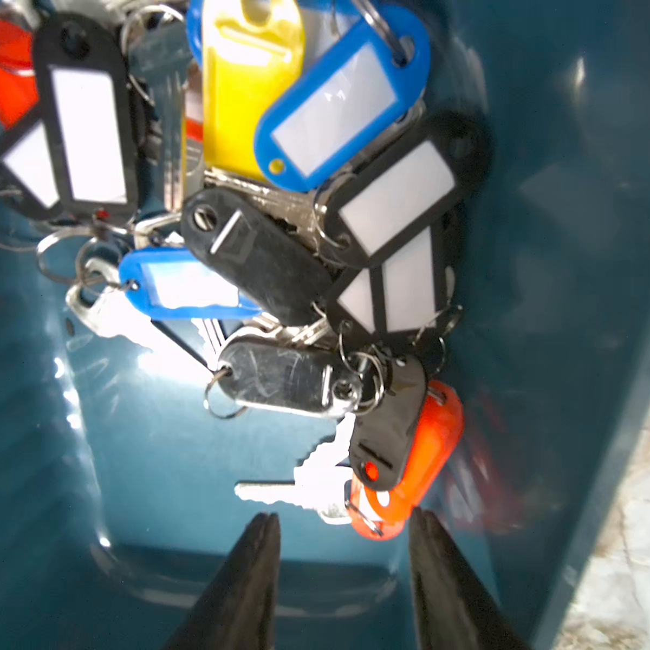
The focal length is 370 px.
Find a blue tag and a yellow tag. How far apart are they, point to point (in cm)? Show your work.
Blue tag: at (355, 93), depth ≈ 8.7 cm
Yellow tag: at (253, 44), depth ≈ 8.1 cm
Difference across the image ≈ 2.4 cm
Depth difference = 8.7 - 8.1 = 0.6 cm
Distance = √(difference across the image² + depth difference²) = √(2.4² + 0.6²) = 2.5 cm
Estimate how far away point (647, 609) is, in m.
0.17
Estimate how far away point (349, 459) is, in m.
0.14
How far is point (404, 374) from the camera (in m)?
0.12
